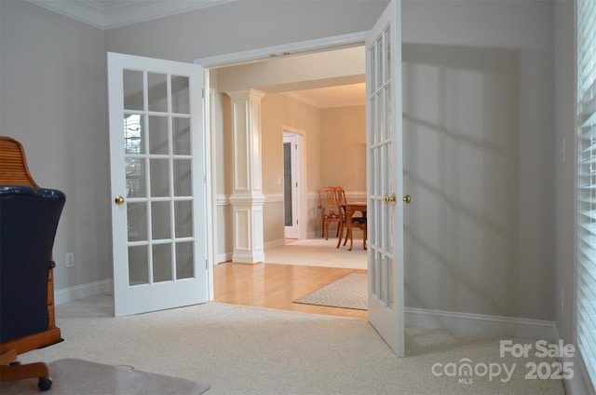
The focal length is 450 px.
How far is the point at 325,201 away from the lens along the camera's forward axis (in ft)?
30.7

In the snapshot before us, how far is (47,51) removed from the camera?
3783 millimetres

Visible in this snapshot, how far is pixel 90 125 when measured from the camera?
4141 millimetres

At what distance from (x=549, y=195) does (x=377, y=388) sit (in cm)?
162

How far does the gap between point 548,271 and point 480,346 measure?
2.08 feet

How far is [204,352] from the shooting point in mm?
2617

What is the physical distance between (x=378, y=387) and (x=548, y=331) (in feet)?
4.38

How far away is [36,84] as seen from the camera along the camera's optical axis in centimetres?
370

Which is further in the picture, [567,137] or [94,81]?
[94,81]

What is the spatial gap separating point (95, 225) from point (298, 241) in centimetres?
473

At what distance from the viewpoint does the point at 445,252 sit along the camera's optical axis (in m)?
3.00

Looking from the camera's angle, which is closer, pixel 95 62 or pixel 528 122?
pixel 528 122

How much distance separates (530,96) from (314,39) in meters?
1.57

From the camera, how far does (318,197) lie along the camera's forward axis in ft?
30.5

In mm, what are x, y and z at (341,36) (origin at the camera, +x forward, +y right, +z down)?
(3281, 319, -1182)

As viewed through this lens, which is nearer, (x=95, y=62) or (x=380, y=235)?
(x=380, y=235)

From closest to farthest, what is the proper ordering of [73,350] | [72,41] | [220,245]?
[73,350] < [72,41] < [220,245]

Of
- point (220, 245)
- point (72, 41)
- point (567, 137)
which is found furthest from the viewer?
point (220, 245)

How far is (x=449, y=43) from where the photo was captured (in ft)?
9.71

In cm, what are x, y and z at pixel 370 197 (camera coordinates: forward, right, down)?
(318, 51, 0)

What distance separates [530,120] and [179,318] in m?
2.78

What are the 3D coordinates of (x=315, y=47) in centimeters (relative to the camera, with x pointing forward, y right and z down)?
(340, 13, -114)

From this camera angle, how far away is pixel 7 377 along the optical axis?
2.00m
